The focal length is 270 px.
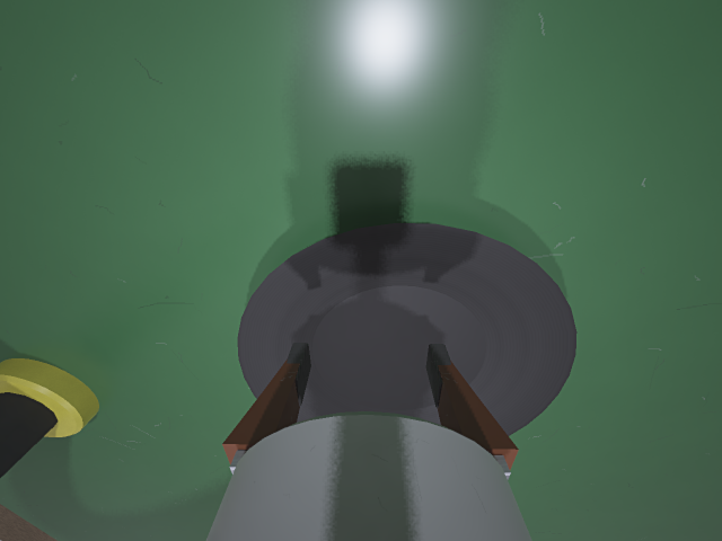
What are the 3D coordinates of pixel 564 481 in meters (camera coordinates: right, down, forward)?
(0.220, 0.229, 0.292)

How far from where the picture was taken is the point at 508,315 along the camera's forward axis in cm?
17.4

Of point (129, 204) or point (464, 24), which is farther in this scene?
point (129, 204)

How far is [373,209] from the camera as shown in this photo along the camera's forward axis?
155mm

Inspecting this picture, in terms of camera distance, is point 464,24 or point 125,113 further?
point 125,113

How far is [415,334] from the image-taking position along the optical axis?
0.195 metres

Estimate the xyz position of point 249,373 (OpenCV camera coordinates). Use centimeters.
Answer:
(-8.2, 7.6, 20.0)

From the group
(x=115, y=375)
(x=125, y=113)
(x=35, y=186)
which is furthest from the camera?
(x=115, y=375)

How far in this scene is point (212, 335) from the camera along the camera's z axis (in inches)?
8.32

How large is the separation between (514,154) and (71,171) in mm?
244

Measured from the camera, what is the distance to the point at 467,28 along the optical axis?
11.5cm

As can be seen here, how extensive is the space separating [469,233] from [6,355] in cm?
39.2

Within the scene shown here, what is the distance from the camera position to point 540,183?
0.471ft

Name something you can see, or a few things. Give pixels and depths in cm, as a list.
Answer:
- plate (406, 307): 18.3 cm

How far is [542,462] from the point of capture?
10.84 inches

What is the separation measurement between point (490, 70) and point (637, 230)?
0.124 meters

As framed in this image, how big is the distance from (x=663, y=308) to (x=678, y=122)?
118mm

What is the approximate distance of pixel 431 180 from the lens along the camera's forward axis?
0.146 m
